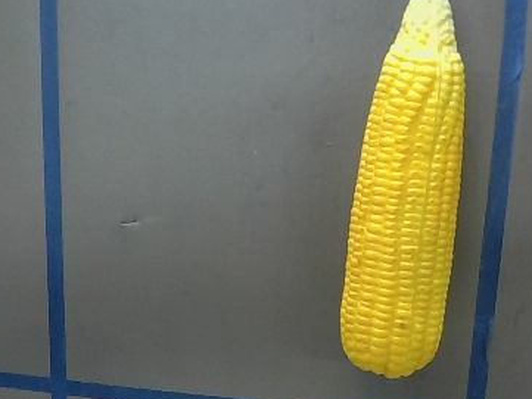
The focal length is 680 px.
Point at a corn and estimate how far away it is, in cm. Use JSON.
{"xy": [398, 268], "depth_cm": 31.0}
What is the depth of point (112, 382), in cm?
39.6
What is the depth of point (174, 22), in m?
0.351
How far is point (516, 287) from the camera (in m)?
0.351
